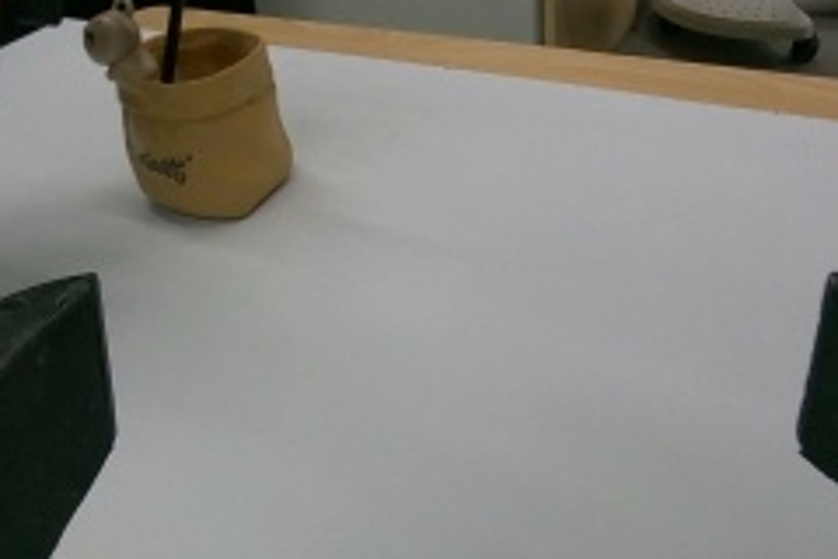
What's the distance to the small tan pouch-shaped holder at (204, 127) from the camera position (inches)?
Roughly 14.0 in

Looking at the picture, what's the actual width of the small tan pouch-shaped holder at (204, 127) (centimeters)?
Roughly 8.1 cm

